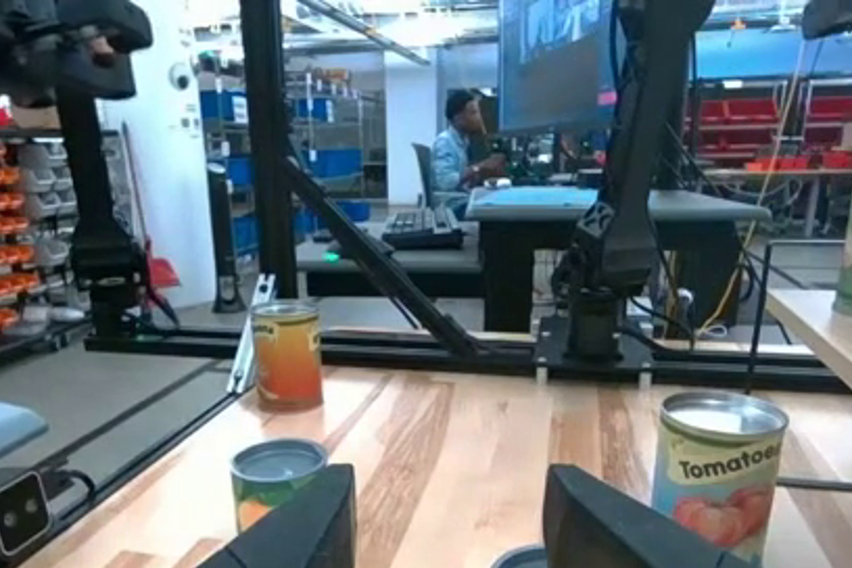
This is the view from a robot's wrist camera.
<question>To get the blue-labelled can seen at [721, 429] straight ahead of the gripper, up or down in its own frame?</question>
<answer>down</answer>
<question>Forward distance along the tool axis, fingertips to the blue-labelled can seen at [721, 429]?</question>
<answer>roughly 24.0 cm</answer>
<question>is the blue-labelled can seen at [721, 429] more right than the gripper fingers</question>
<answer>yes</answer>
